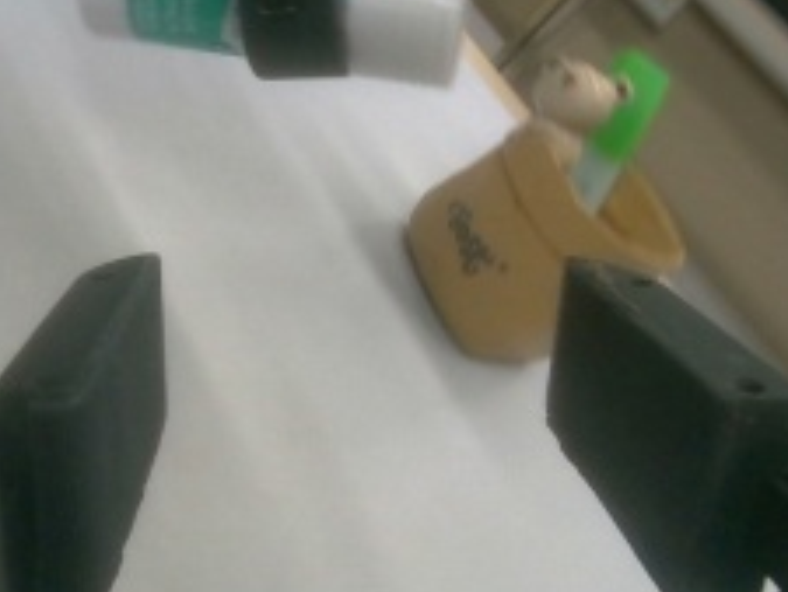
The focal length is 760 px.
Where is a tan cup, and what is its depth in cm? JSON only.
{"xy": [499, 222], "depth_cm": 28.3}
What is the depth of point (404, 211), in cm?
34.7
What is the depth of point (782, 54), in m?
1.276
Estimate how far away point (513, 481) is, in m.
0.273
